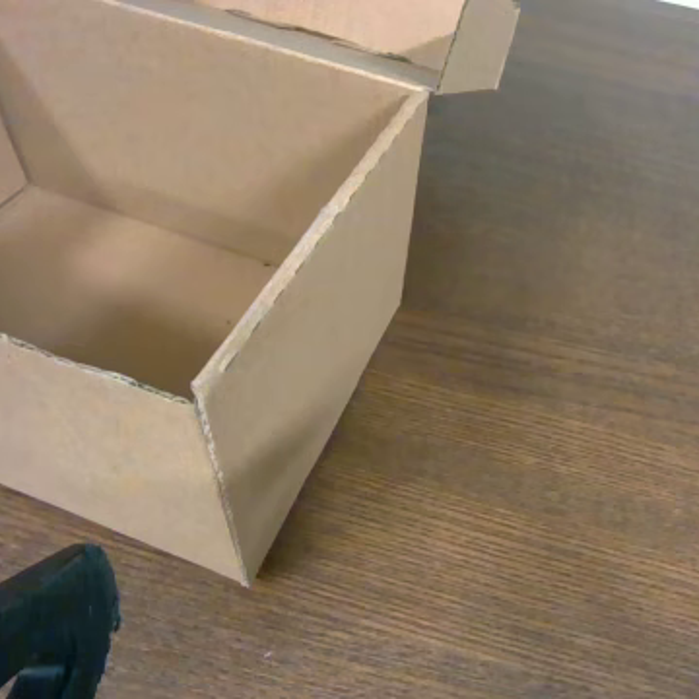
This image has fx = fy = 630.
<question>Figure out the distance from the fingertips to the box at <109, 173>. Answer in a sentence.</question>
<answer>Distance from the claw tips to the box at <109, 173> is estimated at 249 millimetres.</answer>
